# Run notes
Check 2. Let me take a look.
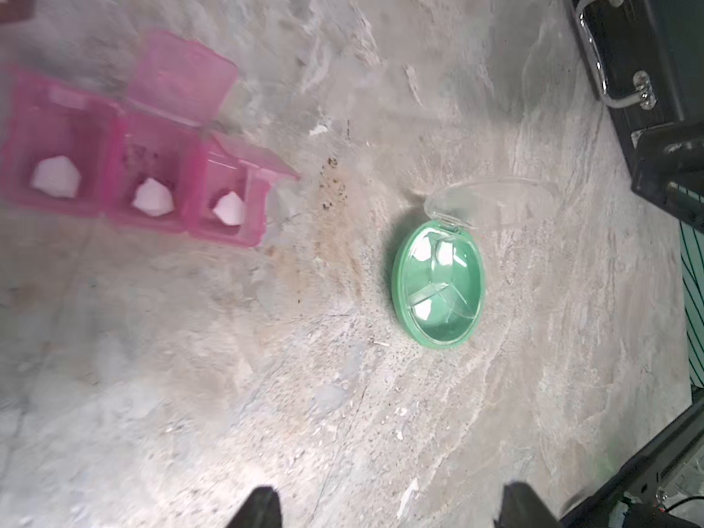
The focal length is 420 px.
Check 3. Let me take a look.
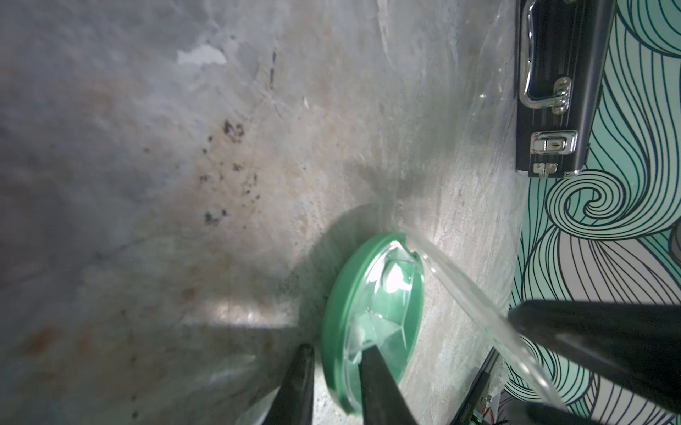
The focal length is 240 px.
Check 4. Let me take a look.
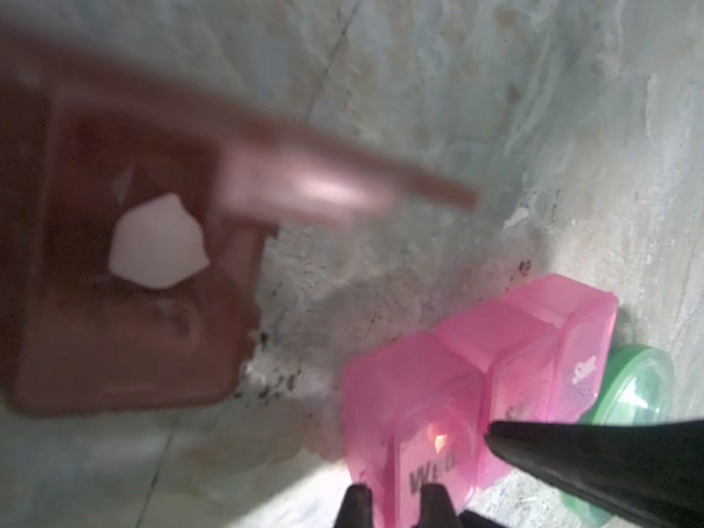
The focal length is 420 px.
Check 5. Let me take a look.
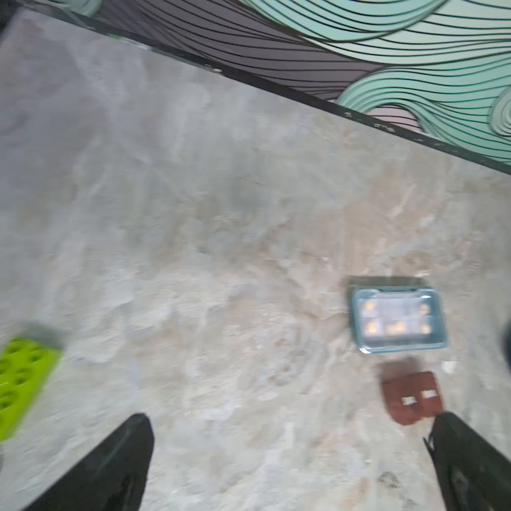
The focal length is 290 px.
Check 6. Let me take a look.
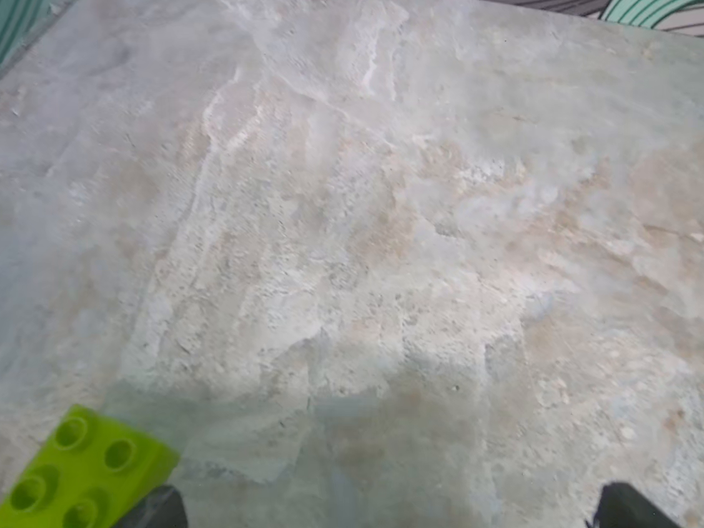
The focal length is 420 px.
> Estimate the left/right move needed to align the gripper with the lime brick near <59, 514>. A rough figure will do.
Left by 4 inches
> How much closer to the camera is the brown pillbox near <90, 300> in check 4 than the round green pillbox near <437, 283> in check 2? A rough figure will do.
7 inches
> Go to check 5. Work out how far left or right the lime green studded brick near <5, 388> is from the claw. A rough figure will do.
Left by 9 inches
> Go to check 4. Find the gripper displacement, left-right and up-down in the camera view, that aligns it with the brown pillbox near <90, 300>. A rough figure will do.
Left by 2 inches, up by 2 inches
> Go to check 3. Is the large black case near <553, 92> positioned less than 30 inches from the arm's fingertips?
Yep
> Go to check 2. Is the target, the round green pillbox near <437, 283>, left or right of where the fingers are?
Right
